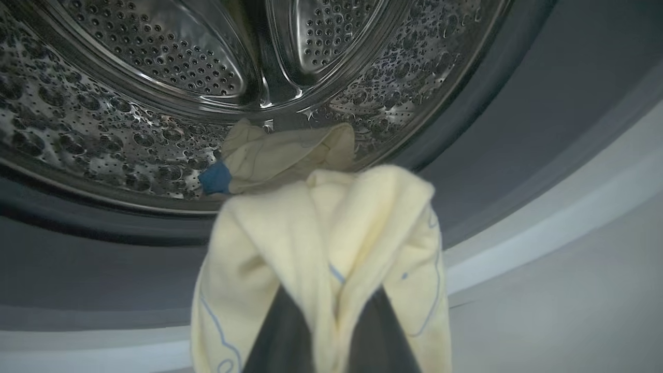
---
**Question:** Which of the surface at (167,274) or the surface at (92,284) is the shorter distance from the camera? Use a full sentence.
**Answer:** Looking at the surface at (167,274) and the surface at (92,284), what sits nearer the lens is the surface at (92,284).

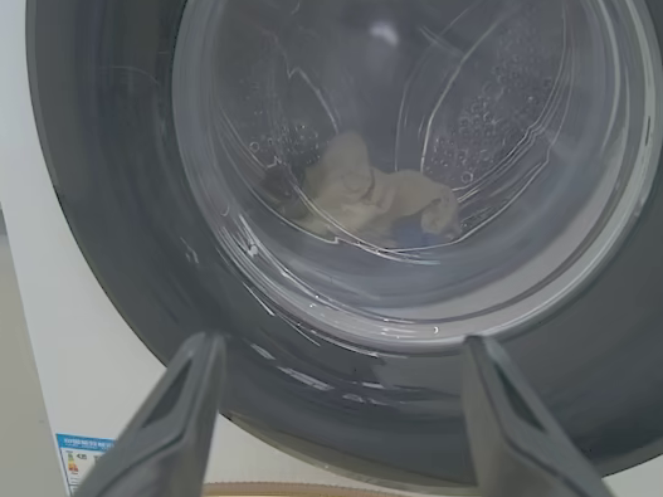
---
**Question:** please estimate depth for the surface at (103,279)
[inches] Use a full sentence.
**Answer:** Along the camera's viewing axis, the surface at (103,279) is 17.9 inches out.

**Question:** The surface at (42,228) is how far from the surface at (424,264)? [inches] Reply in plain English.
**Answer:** Straight-line distance, the surface at (424,264) to the surface at (42,228): 11.9 inches.

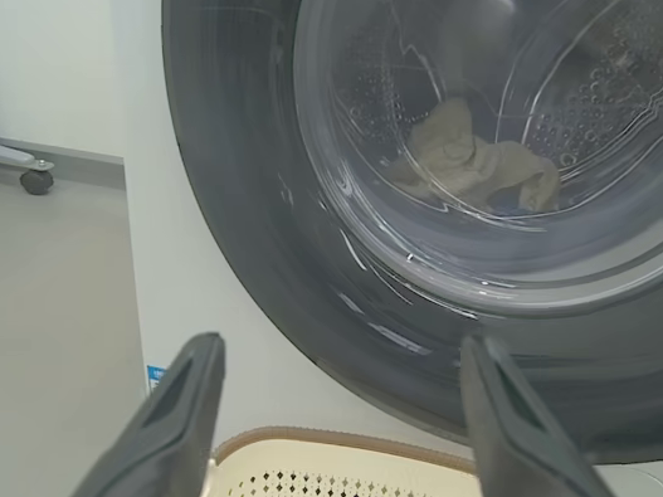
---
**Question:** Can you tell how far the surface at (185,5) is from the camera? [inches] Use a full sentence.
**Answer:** Looking through the camera, the surface at (185,5) is about 15.3 inches away.

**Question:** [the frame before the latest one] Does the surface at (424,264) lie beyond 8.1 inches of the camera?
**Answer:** Yes

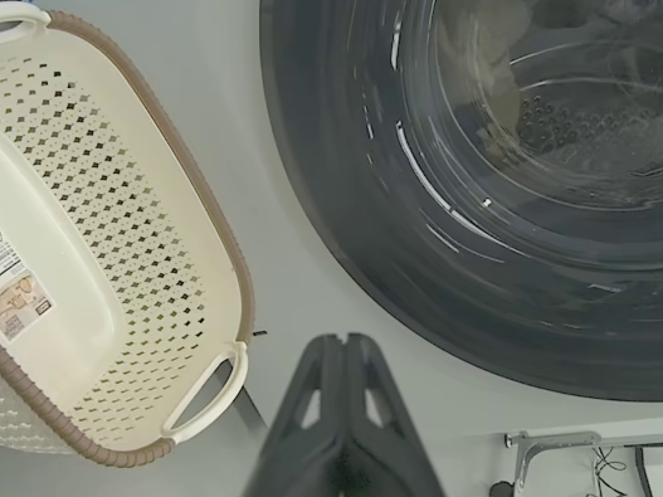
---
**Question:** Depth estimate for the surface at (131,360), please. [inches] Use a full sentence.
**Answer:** The surface at (131,360) sits 20.9 inches from the camera.

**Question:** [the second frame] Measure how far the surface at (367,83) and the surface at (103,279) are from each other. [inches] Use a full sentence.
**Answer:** The actual distance between the surface at (367,83) and the surface at (103,279) is close to 9.6 inches.

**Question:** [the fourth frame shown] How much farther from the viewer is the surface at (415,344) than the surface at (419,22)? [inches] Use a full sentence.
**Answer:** The depth of the surface at (415,344) exceeds that of the surface at (419,22) by 4.2 inches.

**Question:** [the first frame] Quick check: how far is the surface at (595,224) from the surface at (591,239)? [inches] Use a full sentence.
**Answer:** A straight line from the surface at (595,224) to the surface at (591,239) would be 0.5 inches long.

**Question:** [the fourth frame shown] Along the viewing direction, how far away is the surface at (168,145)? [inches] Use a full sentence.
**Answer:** The depth of the surface at (168,145) is 19.5 inches.

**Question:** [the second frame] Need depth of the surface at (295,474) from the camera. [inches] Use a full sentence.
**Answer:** The distance between the lens and the surface at (295,474) is 22.5 inches.

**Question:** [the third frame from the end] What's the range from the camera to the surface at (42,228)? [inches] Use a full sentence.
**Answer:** The distance from the camera to the surface at (42,228) comes out to 18.9 inches.

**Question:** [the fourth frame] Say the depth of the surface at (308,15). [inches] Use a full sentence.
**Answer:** From the lens, the surface at (308,15) is about 16.2 inches away.

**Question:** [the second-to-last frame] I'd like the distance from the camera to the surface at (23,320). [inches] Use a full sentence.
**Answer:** The surface at (23,320) has a depth from the camera of 35.9 inches.

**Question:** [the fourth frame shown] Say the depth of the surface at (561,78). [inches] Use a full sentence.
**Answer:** The image puts the surface at (561,78) at a depth of 17.6 inches.

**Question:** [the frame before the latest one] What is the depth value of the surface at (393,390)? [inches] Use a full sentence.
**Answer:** The z-distance from the camera to the surface at (393,390) is 18.1 inches.

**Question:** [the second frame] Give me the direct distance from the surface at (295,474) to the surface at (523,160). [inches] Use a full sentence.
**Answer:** Measured in 3D, the distance from the surface at (295,474) to the surface at (523,160) is 13.7 inches.

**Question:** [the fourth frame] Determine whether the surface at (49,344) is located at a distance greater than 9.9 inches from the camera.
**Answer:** Yes

